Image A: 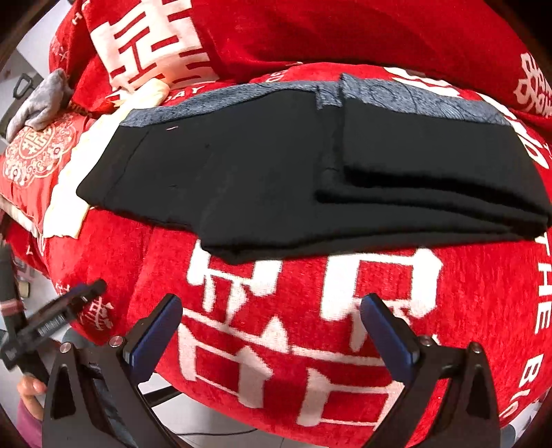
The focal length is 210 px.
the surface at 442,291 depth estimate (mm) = 104
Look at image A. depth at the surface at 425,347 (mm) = 57
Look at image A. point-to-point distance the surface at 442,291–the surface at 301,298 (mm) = 100
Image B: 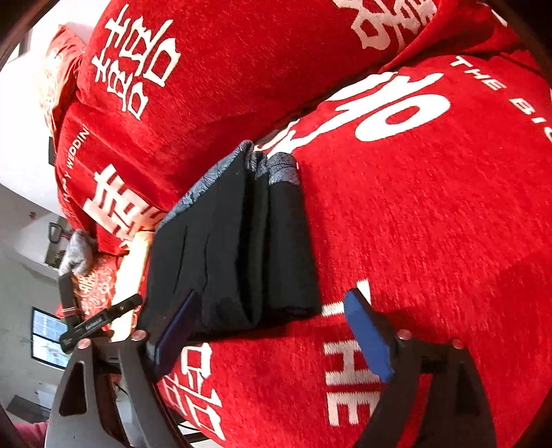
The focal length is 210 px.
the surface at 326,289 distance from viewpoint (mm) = 155
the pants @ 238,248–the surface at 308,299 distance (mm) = 62
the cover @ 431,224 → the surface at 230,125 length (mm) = 338
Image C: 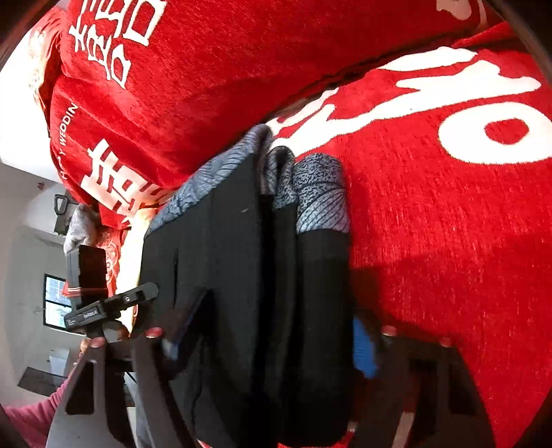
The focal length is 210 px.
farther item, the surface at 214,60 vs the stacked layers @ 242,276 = surface at 214,60
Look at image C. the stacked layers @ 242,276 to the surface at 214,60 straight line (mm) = 235
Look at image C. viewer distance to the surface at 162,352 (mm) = 65
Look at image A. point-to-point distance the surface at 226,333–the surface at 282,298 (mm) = 50
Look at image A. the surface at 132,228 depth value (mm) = 226
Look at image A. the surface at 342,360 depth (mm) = 112
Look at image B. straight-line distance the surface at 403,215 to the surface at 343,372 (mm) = 120
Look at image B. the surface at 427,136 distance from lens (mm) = 138
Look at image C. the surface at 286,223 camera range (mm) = 105
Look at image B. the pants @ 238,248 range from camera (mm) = 155
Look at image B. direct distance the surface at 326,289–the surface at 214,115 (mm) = 326
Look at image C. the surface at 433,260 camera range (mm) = 85
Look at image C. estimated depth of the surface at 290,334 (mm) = 87
